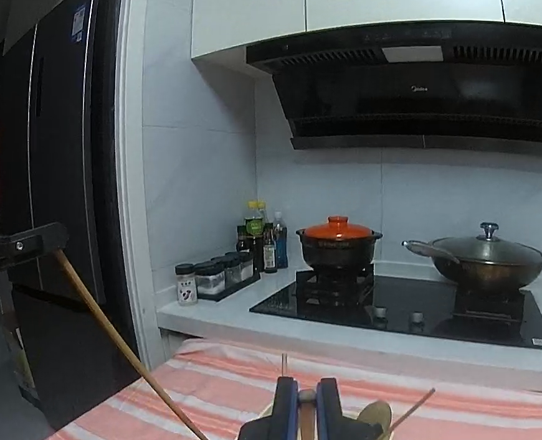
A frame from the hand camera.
<question>What's the z-distance of the surface at (390, 11) from the camera? Answer in a sentence.</question>
<answer>I'd estimate 81.1 cm.</answer>
<question>What's the z-distance of the surface at (261, 86) from the camera? Answer in a sentence.</question>
<answer>I'd estimate 142.9 cm.</answer>
<question>What's the z-distance of the surface at (434, 188) from the camera? Answer in a sentence.</question>
<answer>I'd estimate 117.0 cm.</answer>
<question>What's the z-distance of the surface at (102, 80) from the camera? Answer in a sentence.</question>
<answer>I'd estimate 90.8 cm.</answer>
<question>What's the z-distance of the surface at (192, 307) from the camera? Answer in a sentence.</question>
<answer>I'd estimate 102.2 cm.</answer>
<question>What's the z-distance of the surface at (5, 182) from the camera? Answer in a sentence.</question>
<answer>I'd estimate 136.0 cm.</answer>
